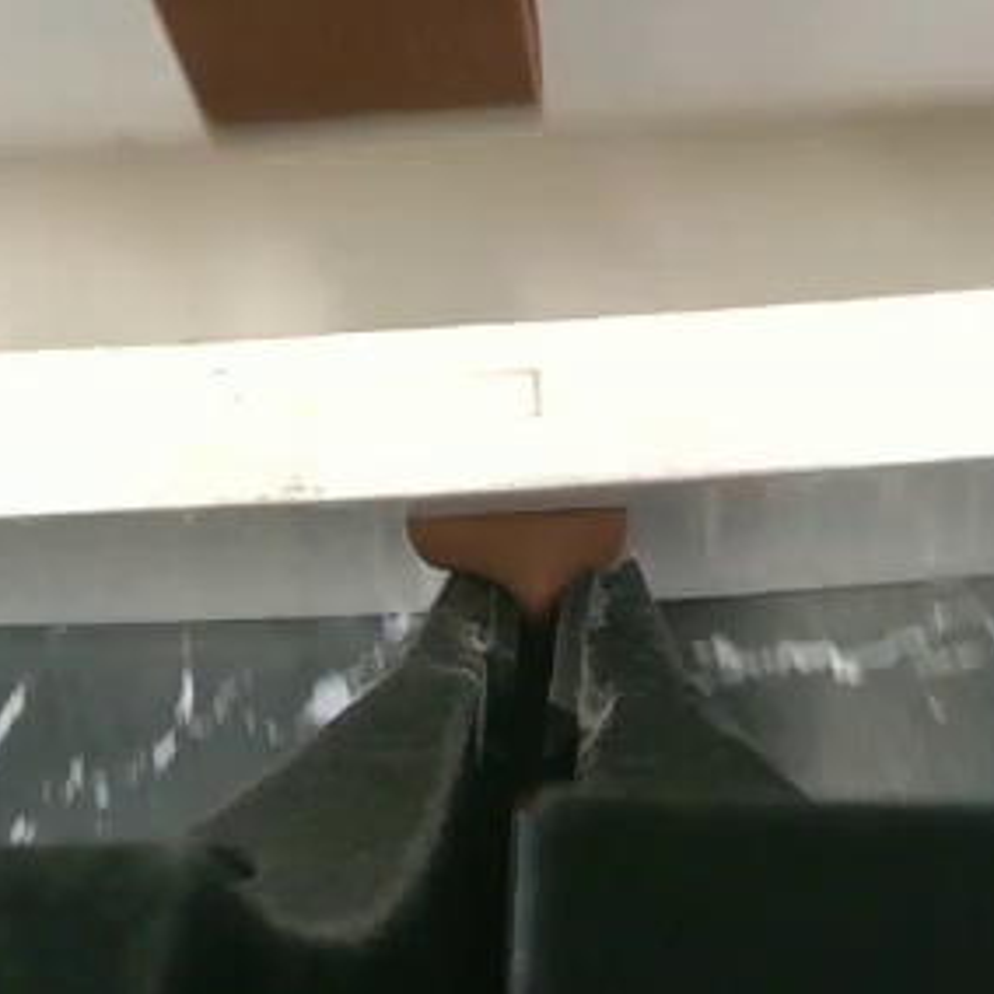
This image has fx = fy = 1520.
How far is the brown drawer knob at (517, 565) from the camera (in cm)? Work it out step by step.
True size ≈ 1.6 cm
Opposite edges: (437, 569), (619, 560)
Size in pixels = √((619 − 437)² + (569 − 560)²) = 182 px
Distance = focal length × true size / size in pixels = 1520 × 1.6 / 182 = 13.4 cm
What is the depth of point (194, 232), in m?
0.204
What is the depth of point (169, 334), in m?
0.201
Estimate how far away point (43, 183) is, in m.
0.207
